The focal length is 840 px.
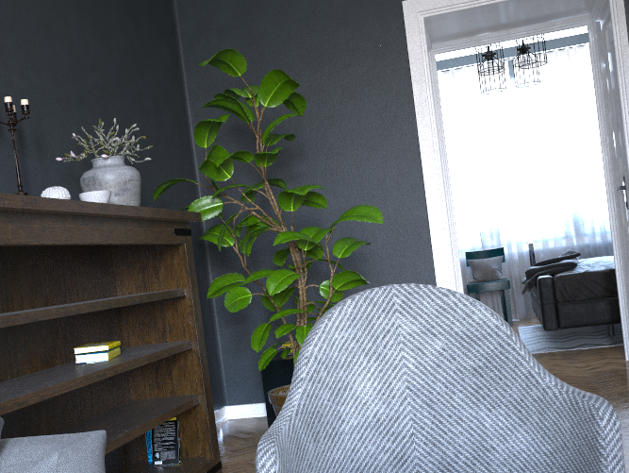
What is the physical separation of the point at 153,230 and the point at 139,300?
1.00 ft

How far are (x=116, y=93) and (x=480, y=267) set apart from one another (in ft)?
18.4

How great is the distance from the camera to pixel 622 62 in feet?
15.1

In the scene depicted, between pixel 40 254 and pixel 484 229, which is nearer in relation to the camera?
pixel 40 254

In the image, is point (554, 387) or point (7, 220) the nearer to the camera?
point (554, 387)

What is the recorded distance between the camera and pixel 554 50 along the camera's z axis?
9096 mm

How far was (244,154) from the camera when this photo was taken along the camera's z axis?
379cm

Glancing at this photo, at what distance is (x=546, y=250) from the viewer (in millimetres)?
9062

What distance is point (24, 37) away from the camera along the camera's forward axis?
335cm

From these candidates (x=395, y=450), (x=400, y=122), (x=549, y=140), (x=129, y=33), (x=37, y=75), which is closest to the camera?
(x=395, y=450)

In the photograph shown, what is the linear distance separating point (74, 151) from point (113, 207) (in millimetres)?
899

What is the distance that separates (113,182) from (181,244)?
1.59 feet

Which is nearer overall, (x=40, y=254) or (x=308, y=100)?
(x=40, y=254)

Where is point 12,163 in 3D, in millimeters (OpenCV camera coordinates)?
(-1141, -275, 3131)

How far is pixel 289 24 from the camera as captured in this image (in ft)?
16.5

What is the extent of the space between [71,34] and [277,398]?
74.2 inches

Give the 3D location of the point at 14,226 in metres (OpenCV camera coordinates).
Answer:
(-0.84, -0.03, 2.31)

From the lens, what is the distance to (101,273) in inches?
142

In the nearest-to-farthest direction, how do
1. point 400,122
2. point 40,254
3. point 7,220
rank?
1. point 7,220
2. point 40,254
3. point 400,122

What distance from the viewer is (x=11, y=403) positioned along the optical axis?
2.22 metres

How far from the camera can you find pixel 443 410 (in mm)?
1735

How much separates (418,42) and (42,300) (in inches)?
106

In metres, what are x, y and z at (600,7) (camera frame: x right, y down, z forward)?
(1.71, -1.36, 5.23)
